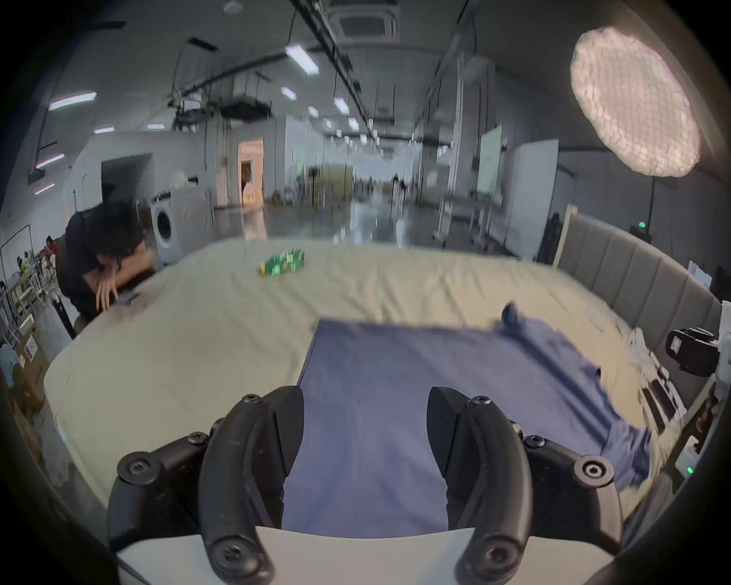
Q: Need the closer of pixel x=353, y=420 and pixel x=428, y=122 to the camera.
A: Pixel x=353, y=420.
Q: how far between pixel x=270, y=139 and pixel x=306, y=188
I need it in cm. Round it.
A: About 226 cm.
Q: Would you say pixel x=316, y=160 lies more than 1000 cm from where the camera is?
A: No.
Q: distance camera pixel x=377, y=149
I need it in cm. Round it.
A: About 595 cm.
Q: the depth at pixel x=320, y=201? I need it in cm. Round it.
A: About 536 cm.
Q: Guess how far pixel x=270, y=139 is from the lens. I need it in cm. Round it.
A: About 529 cm.
